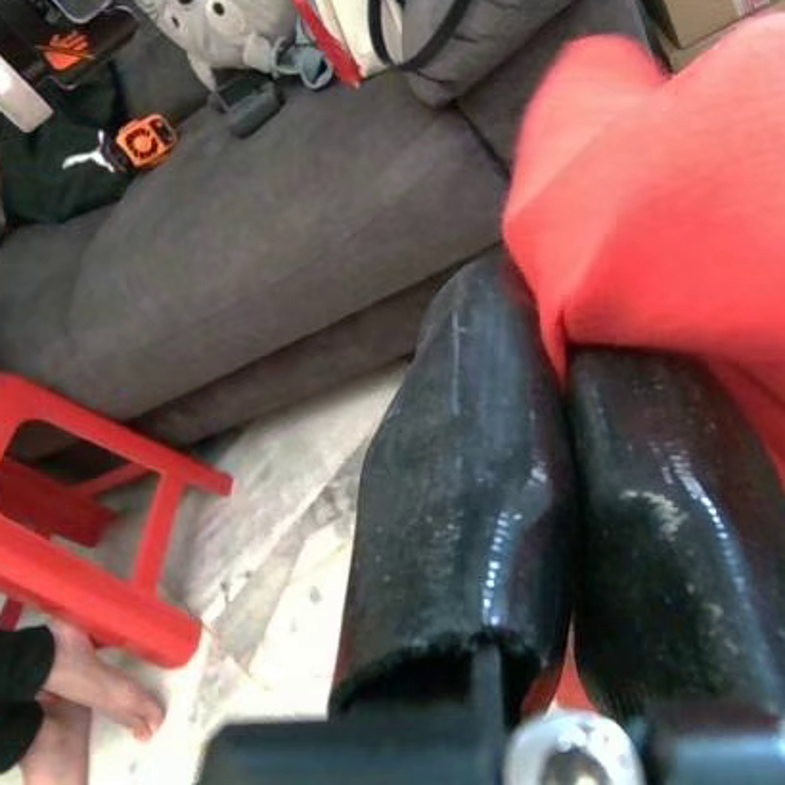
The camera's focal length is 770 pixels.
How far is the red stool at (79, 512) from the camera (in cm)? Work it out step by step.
True size ≈ 24.6 cm
Edge pixels: (38, 608), (118, 425)
Apparent size = √((118 - 38)² + (608 - 425)²) = 200 px
Depth = focal length · true size / apparent size = 770 · 24.6 / 200 = 94.7 cm
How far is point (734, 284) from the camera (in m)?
0.062
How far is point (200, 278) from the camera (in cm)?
91.0
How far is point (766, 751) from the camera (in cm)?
4.9
